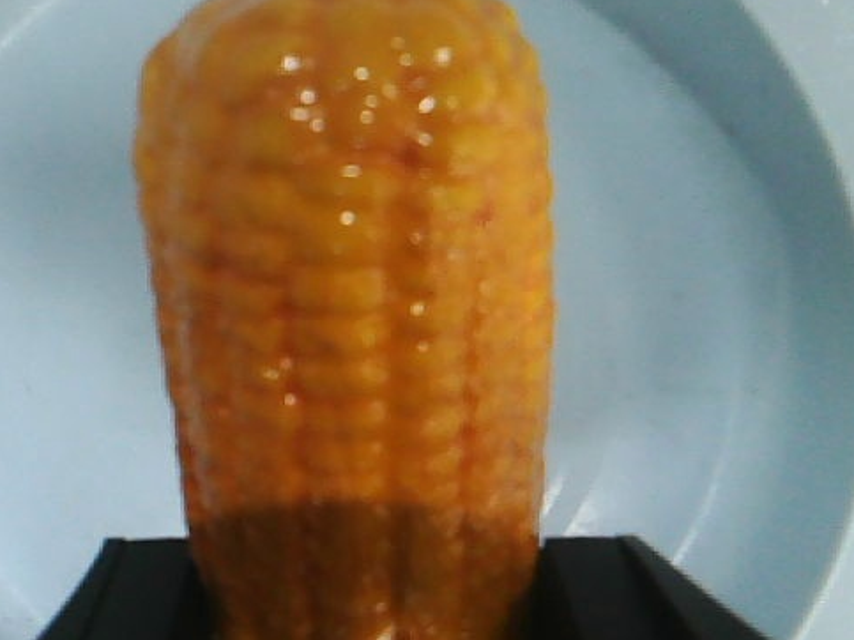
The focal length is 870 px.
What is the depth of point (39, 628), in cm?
17.7
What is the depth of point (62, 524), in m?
0.171
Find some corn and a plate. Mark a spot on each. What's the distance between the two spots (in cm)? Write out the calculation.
Corn: pixel (336, 320), depth ≈ 8.4 cm
Plate: pixel (716, 320), depth ≈ 14.6 cm
Difference in the image plane ≈ 6.2 cm
Depth difference = 14.6 − 8.4 = 6.2 cm
Distance = √(difference in the image plane² + depth difference²) = √(6.2² + 6.2²) = 8.8 cm
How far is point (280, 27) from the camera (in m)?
0.078
